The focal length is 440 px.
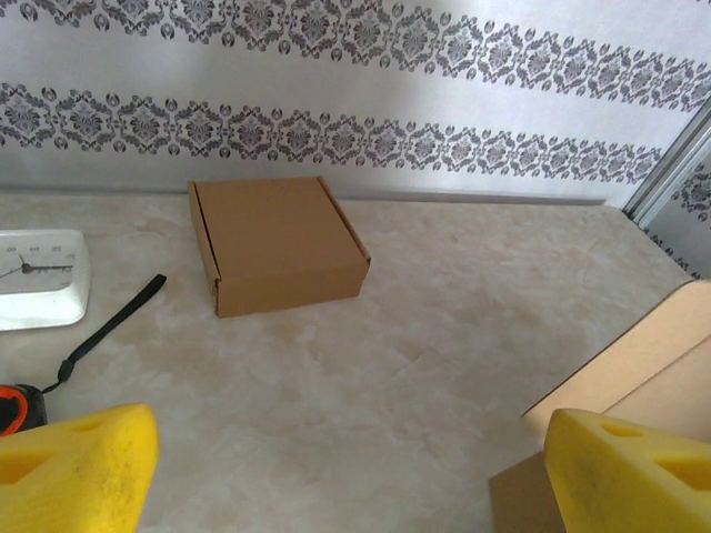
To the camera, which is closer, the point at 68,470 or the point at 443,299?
the point at 68,470

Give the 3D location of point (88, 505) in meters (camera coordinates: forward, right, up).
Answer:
(0.072, -0.043, -0.039)

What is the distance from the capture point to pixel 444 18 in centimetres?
49.4

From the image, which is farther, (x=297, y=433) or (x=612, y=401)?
(x=297, y=433)

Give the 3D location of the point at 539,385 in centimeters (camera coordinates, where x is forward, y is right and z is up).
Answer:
(43.4, 19.1, -11.5)

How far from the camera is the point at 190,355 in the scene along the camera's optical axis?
37.8 centimetres

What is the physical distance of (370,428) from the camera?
0.364 m

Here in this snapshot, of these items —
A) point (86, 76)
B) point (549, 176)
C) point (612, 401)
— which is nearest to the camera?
point (612, 401)

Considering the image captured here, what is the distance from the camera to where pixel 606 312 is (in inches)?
21.26

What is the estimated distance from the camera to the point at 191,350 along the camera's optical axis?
382mm

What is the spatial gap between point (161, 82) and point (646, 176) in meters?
0.778

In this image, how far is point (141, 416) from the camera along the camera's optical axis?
0.088 m

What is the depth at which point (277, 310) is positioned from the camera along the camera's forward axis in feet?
1.421

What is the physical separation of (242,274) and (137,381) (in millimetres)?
121

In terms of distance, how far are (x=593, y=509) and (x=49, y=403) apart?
368mm

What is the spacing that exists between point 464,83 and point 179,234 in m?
0.398

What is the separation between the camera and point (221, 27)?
0.447 m
